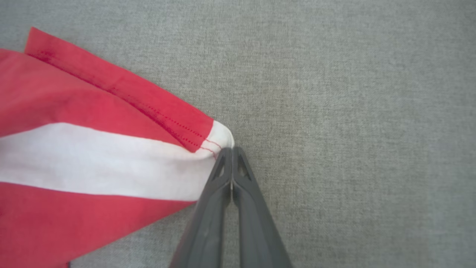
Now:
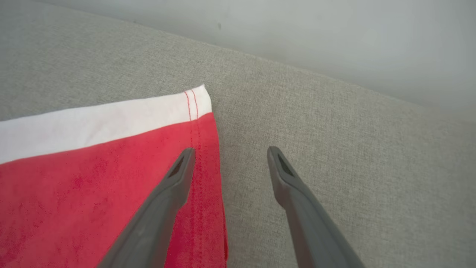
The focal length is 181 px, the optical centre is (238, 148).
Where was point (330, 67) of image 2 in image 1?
out of view
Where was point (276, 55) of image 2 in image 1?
out of view
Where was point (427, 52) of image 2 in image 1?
out of view
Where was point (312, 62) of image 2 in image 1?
out of view
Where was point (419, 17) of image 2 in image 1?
out of view
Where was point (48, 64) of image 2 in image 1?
out of view
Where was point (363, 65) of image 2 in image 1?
out of view
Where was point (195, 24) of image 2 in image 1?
out of view
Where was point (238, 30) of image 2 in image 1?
out of view
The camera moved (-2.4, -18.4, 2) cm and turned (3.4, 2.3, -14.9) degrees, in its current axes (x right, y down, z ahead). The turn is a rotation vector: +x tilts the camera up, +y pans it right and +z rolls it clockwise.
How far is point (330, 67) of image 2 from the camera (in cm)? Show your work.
Match in image 1: out of view, so can't triangulate
Estimated depth: about 29.0 cm
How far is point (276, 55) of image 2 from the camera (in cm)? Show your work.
Match in image 1: out of view, so can't triangulate
Estimated depth: about 30.2 cm
